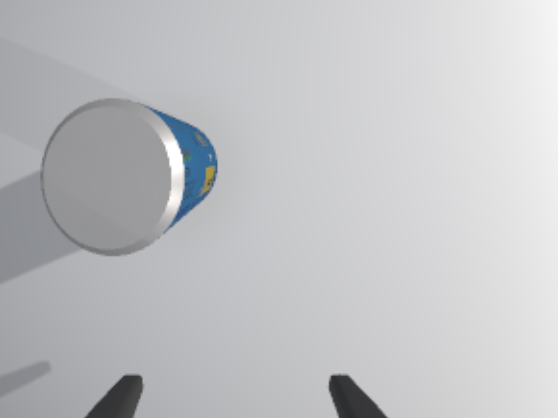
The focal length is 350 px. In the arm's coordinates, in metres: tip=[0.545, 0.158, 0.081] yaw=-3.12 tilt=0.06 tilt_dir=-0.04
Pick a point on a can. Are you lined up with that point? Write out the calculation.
Can: at (124, 174)
Going straight down, the gripper lands at: (247, 266)
Error right in the picture: about -0.044 m
Error up in the picture: about 0.077 m
Picture right, in the arm's axes = (cos(yaw), sin(yaw)) = (cos(-3.12), sin(-3.12)) = (-1.000, -0.022)
Picture up, in the arm's axes = (-sin(yaw), cos(yaw)) = (0.022, -1.000)
Move = error right * picture right + error up * picture up = -0.044 * (-1.000, -0.022) + 0.077 * (0.022, -1.000) = (0.046, -0.076) m
New position = tip + move = (0.545, 0.158) + (0.046, -0.076) = (0.591, 0.082) m
Length of the move = sqrt(0.046^2 + (-0.076)^2) = 0.089 m
Lined up (within 0.02 m)? 0.089 >= 0.02, so no
